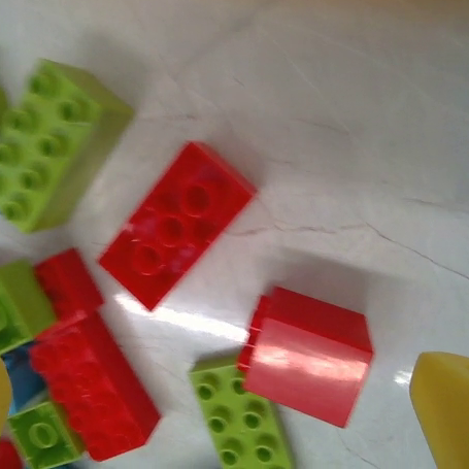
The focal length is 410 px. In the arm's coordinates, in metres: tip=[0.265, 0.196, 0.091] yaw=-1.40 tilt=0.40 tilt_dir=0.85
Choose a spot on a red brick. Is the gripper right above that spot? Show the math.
Red brick: at (305, 354)
Where the gripper would land: (257, 276)
Gap right in the picture ≈ 0.020 m
Gap up in the picture ≈ -0.017 m
Picture right, in the arm's axes = (cos(yaw), sin(yaw)) = (cos(-1.40), sin(-1.40)) = (0.170, -0.985)
Picture up, in the arm's axes = (-sin(yaw), cos(yaw)) = (0.985, 0.170)
Move = gap right * picture right + gap up * picture up = 0.020 * (0.170, -0.985) + (-0.017) * (0.985, 0.170) = (-0.013, -0.023) m
New position = tip + move = (0.265, 0.196) + (-0.013, -0.023) = (0.252, 0.173) m
Length of the move = sqrt((-0.013)^2 + (-0.023)^2) = 0.026 m
Lined up (within 0.02 m)? 0.026 >= 0.02, so no
